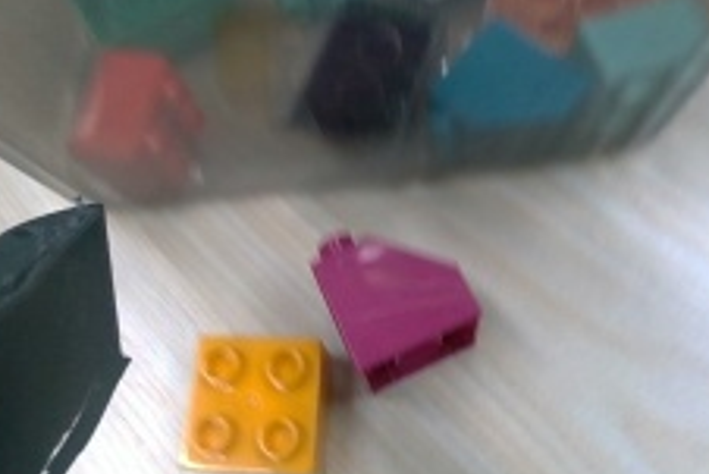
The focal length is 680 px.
Starting above the orange two-by-two brick at column 255, row 406, does the gripper need to move right in the image to reach the magenta sloped brick at column 399, row 309? Answer: Yes
If the two objects switched spots, which would shift right in the camera's view, the magenta sloped brick at column 399, row 309 or the orange two-by-two brick at column 255, row 406? Answer: The orange two-by-two brick
